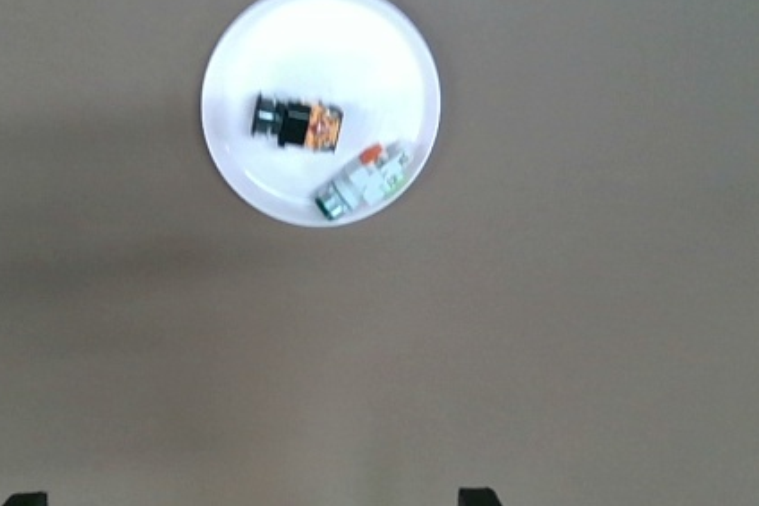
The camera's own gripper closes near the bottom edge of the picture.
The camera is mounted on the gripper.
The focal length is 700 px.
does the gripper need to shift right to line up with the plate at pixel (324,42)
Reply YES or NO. YES
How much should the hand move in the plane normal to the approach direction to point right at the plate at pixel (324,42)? Right 3.4 cm, up 17.6 cm
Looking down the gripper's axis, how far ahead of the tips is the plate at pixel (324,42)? Roughly 38.9 cm
